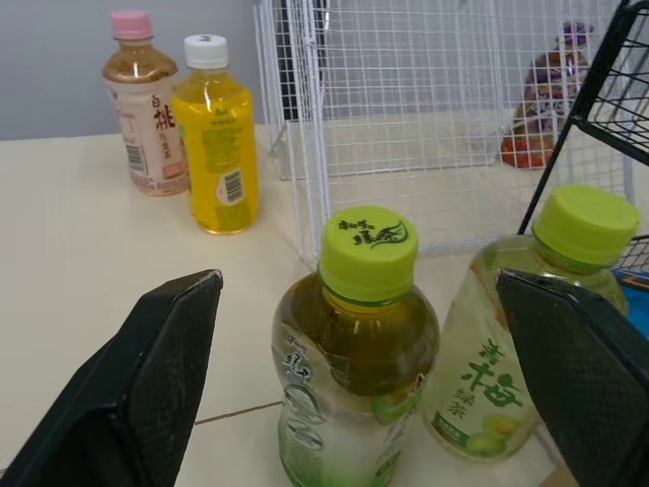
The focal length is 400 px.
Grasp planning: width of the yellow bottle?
Approx. 5.6 centimeters.
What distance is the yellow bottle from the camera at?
Approx. 30.3 centimeters.
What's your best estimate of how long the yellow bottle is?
Approx. 16.0 centimeters.
